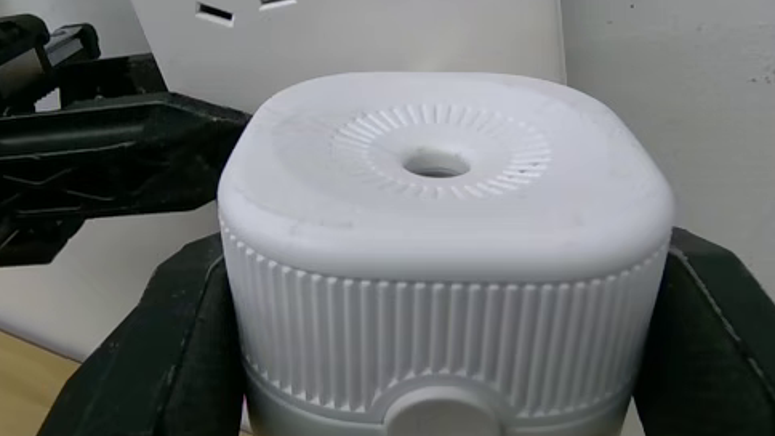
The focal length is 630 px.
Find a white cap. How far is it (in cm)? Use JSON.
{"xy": [447, 239], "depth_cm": 6.5}
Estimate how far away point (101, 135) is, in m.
0.13
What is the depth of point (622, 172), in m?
0.08
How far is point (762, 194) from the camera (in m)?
0.20
